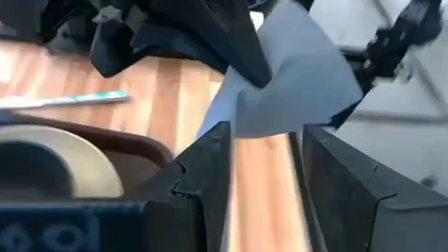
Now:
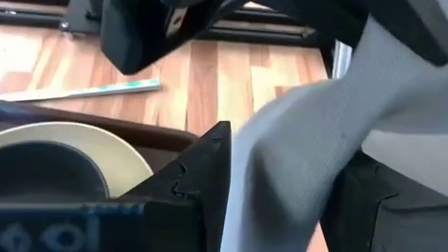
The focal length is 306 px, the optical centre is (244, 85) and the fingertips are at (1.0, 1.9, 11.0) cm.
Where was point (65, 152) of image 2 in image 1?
[39, 152]
